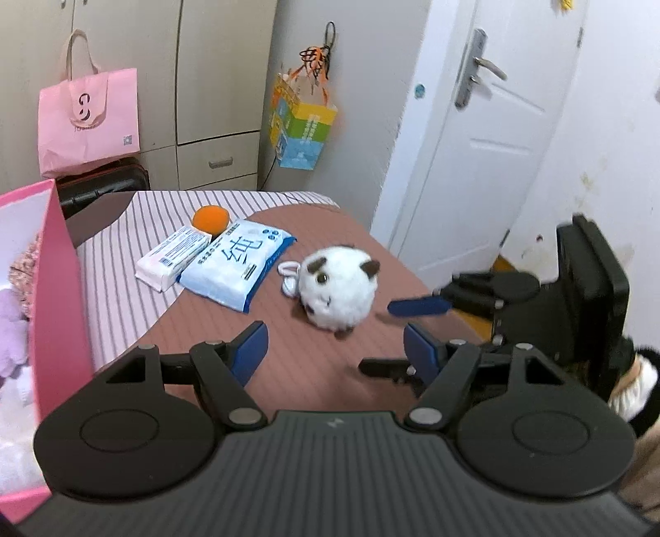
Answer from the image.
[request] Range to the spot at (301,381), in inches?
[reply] 9.2 inches
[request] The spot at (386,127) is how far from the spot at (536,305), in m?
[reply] 0.565 meters
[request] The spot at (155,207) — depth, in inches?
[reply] 15.0 inches
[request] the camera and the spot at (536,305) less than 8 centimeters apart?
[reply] nope
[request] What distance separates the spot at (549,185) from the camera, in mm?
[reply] 1136 millimeters
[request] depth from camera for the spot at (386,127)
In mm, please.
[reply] 652 millimeters
